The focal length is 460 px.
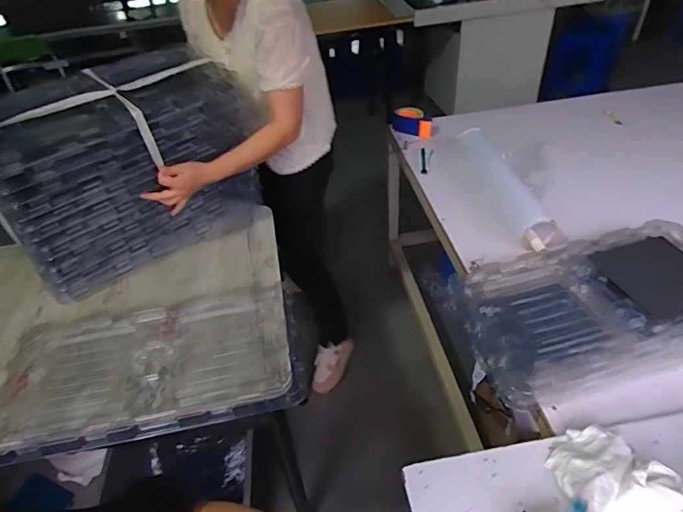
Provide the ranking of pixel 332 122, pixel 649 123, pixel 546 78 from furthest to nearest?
1. pixel 546 78
2. pixel 649 123
3. pixel 332 122

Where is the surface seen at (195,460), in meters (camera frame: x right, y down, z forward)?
(-0.388, 0.542, 1.208)

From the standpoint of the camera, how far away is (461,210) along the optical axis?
1.189 meters

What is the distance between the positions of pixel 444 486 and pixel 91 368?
2.077 feet

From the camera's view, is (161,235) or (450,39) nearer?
(161,235)

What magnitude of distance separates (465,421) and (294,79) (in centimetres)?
97.5

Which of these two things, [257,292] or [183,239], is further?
[183,239]

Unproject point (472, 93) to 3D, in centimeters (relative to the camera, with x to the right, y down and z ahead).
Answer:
(66.2, -82.5, 234.7)

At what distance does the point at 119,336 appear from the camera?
2.840 ft

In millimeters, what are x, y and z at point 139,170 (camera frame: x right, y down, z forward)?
(-393, -166, 885)

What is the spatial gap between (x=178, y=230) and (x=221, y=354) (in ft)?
1.122

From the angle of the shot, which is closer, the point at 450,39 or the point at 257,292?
the point at 257,292

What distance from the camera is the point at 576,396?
2.538 feet

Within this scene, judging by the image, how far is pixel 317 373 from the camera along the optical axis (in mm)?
1488

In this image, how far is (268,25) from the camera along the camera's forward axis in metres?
0.927

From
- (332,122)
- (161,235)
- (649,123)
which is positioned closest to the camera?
(161,235)

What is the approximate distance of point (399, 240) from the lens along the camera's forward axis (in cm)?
174.2

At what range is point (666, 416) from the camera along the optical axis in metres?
0.736

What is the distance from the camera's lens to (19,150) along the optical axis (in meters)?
0.745

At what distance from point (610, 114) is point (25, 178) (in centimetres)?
155.0

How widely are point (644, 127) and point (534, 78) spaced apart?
1035 mm

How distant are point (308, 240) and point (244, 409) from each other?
2.500 ft

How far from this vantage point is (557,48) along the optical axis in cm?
246.4
